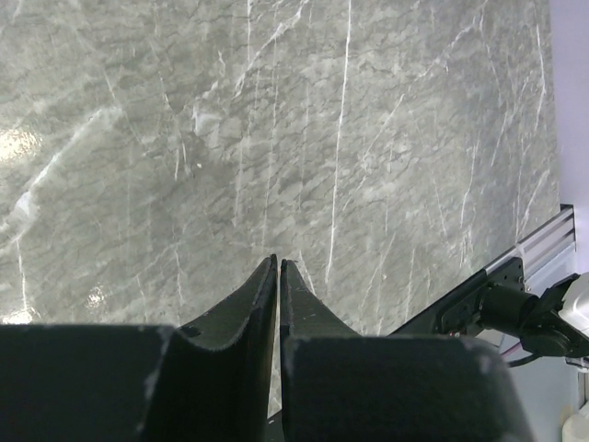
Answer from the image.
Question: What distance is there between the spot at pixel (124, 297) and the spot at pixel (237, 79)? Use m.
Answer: Around 0.198 m.

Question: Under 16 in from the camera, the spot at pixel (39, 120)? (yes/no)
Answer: Yes.

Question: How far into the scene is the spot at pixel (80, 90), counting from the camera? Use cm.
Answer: 24.5 cm from the camera.

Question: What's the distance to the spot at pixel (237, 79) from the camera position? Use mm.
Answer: About 302 mm from the camera.

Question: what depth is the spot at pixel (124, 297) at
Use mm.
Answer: The camera is 275 mm from the spot at pixel (124, 297).

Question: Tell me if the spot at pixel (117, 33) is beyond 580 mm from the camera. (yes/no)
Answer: No.

